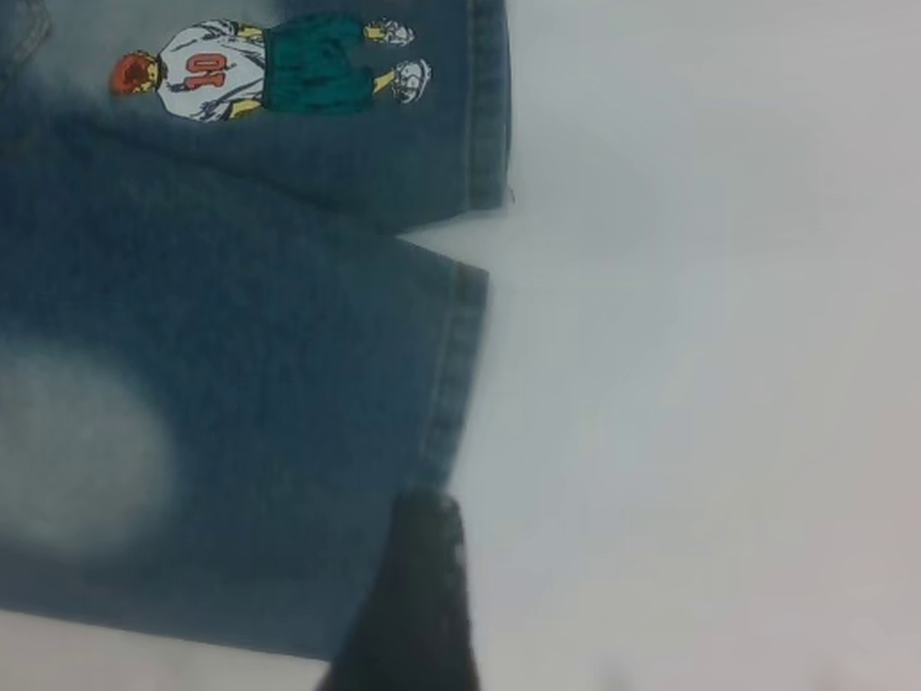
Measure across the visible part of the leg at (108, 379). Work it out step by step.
True size: about 23.1 cm
Edges: (68, 617), (148, 150)
Size in the image = sqrt((148 - 68)^2 + (617 - 150)^2) = 474 px
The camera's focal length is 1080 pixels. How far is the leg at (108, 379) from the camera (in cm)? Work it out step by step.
Depth = focal length * true size / size in the image = 1080 * 23.1 / 474 = 52.6 cm
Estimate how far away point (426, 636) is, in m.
0.09
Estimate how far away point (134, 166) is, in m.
0.56
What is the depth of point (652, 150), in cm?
53.0
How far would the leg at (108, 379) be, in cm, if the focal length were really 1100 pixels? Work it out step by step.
Depth = focal length * true size / size in the image = 1100 * 23.1 / 474 = 53.6 cm
